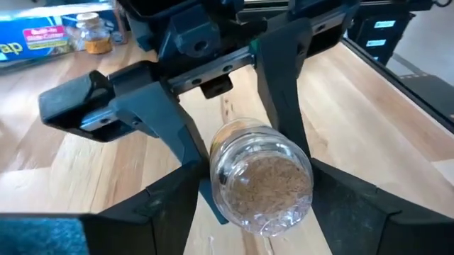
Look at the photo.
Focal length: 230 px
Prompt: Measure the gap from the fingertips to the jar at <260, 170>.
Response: About 2.7cm

